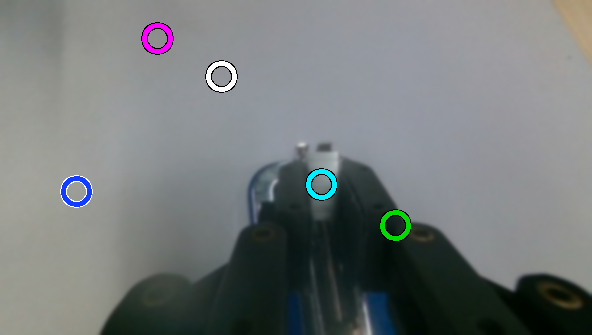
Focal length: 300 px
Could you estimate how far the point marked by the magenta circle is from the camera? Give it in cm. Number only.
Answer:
18.4
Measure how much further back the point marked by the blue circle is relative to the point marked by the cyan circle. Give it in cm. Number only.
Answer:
5.1
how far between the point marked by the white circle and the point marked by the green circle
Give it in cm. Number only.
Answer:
14.0
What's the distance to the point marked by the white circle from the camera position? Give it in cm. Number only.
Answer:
17.5
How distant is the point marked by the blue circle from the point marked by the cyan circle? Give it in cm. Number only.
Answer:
12.6
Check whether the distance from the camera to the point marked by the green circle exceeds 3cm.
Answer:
yes
